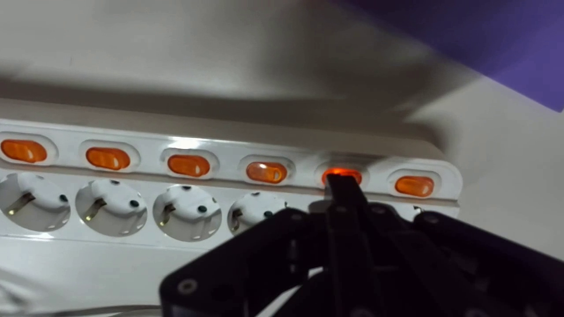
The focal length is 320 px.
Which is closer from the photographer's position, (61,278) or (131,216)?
(131,216)

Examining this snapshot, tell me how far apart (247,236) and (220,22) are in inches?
4.79

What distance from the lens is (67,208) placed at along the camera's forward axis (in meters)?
0.198

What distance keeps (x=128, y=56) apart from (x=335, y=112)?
0.123 metres

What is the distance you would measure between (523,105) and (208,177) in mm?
197

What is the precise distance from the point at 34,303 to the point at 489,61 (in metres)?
0.380

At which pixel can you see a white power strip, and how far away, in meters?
(220, 145), 0.170 meters

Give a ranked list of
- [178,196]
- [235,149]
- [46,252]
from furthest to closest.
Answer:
[46,252]
[178,196]
[235,149]

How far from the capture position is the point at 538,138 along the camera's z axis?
21.3 centimetres

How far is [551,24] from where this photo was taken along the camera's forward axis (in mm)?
180

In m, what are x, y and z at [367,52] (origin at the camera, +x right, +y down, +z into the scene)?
(0.048, -0.061, 0.184)

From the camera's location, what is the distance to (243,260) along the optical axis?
0.096m

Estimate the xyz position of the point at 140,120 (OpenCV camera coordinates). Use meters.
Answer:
(-0.079, -0.022, 0.179)

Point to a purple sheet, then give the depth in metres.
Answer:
[520, 57], 0.188 metres

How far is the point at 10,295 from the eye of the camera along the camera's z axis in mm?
264

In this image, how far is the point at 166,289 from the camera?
8.2 centimetres

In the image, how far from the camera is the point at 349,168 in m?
0.179

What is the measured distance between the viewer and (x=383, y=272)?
9.5cm

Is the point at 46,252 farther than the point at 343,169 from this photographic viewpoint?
Yes
